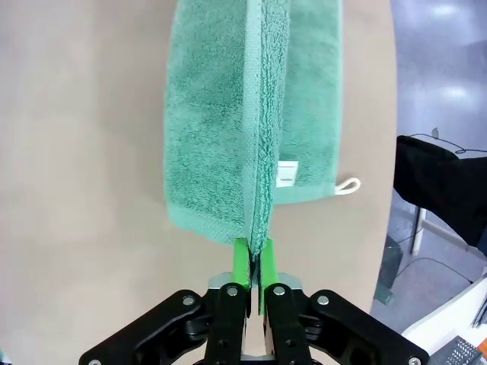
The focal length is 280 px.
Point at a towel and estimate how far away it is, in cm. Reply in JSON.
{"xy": [251, 115], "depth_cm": 12.7}
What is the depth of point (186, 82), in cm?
21.0
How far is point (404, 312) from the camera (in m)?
1.91
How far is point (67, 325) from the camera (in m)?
0.26
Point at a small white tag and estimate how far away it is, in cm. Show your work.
Location: (287, 172)
Edge pixels: (287, 161), (287, 186)
Apparent span = 186 - 161 = 25 px
Real span ≈ 2.6 cm
Distance from the camera = focal length · real span / apparent span = 280 · 2.6 / 25 = 29.1 cm
